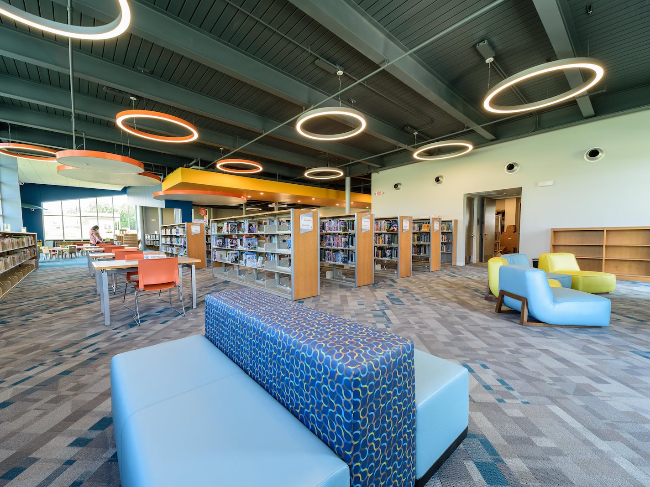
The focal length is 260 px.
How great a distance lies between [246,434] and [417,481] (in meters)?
0.92

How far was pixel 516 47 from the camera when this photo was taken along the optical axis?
511 cm

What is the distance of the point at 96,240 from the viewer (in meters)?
8.49

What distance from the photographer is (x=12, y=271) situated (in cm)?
736

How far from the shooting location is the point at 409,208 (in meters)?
11.4

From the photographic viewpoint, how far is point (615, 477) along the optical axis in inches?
56.5

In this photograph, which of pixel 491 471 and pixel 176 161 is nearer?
pixel 491 471

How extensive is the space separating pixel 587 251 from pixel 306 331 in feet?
32.3

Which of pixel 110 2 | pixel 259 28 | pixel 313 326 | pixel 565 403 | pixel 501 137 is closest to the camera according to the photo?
pixel 313 326

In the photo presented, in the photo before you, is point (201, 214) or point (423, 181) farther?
point (201, 214)

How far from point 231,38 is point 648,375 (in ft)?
22.8

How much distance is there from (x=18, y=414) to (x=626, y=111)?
12.0m

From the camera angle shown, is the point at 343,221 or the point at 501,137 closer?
the point at 343,221

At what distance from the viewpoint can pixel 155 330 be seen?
11.2 feet

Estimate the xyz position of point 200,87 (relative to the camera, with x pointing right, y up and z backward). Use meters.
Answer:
(-2.97, 3.69, -5.91)

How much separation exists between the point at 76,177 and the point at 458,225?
12.2 m

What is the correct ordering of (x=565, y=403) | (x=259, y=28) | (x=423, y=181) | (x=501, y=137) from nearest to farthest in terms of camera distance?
(x=565, y=403) < (x=259, y=28) < (x=501, y=137) < (x=423, y=181)

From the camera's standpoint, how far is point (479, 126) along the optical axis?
7.63 meters

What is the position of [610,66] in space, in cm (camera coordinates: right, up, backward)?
(621, 387, -586)

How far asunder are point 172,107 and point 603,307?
9.81 m

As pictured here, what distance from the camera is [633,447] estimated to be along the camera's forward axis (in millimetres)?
1633

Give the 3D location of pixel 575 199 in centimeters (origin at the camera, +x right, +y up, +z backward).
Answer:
(719, 126, -770)

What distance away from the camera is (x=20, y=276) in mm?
7037
